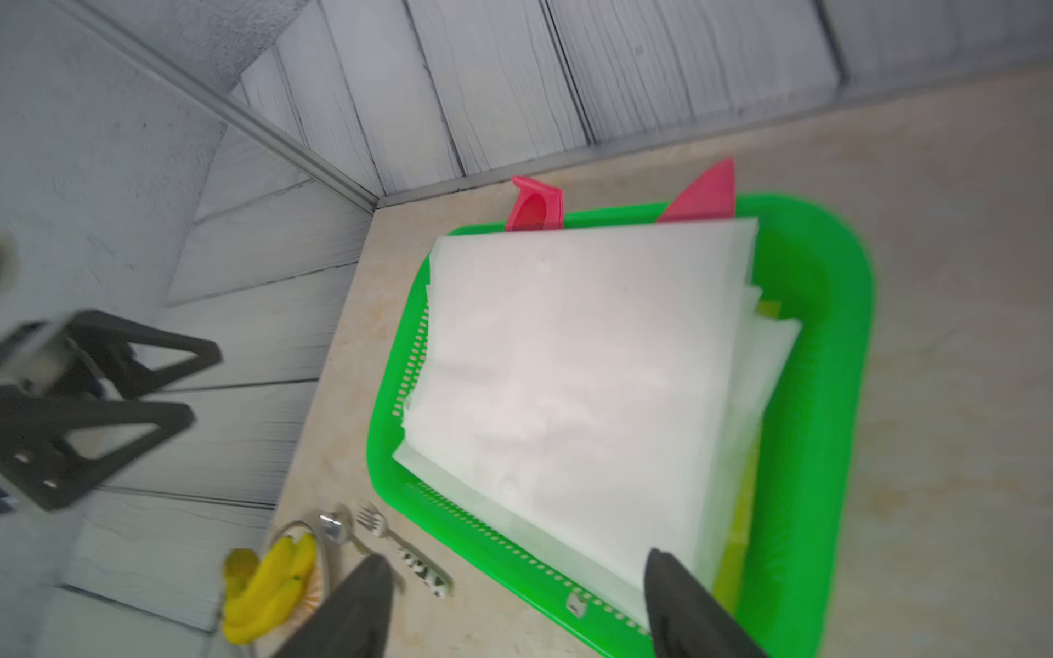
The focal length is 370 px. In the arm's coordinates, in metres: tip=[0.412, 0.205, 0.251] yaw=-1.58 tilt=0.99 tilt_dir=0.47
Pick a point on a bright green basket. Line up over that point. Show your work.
Bright green basket: pixel (843, 341)
Spot straight below the gripper: (668, 528)
Offset right in the picture ~ 0.093 m
Offset up in the picture ~ 0.082 m
Picture right, in the arm's axes = (cos(yaw), sin(yaw)) = (cos(-1.58), sin(-1.58)) = (-0.009, -1.000)
Picture up, in the arm's axes = (-sin(yaw), cos(yaw)) = (1.000, -0.009)
Move = offset right * picture right + offset up * picture up = 0.093 * (-0.009, -1.000) + 0.082 * (1.000, -0.009) = (0.081, -0.094) m
Target = tip + move = (0.412, 0.205) + (0.081, -0.094) = (0.493, 0.111) m
Length of the move = sqrt(0.081**2 + (-0.094)**2) = 0.124 m
Lined up before the move (within 0.02 m)? 0.124 >= 0.02, so no
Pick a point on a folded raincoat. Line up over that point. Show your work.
Folded raincoat: pixel (582, 370)
Spot straight below the gripper: (668, 528)
Offset right in the picture ~ -0.041 m
Offset up in the picture ~ 0.087 m
Picture right, in the arm's axes = (cos(yaw), sin(yaw)) = (cos(-1.58), sin(-1.58)) = (-0.009, -1.000)
Picture up, in the arm's axes = (-sin(yaw), cos(yaw)) = (1.000, -0.009)
Move = offset right * picture right + offset up * picture up = -0.041 * (-0.009, -1.000) + 0.087 * (1.000, -0.009) = (0.087, 0.040) m
Target = tip + move = (0.412, 0.205) + (0.087, 0.040) = (0.499, 0.245) m
Length of the move = sqrt(0.087**2 + 0.040**2) = 0.096 m
Lined up before the move (within 0.02 m)? 0.096 >= 0.02, so no
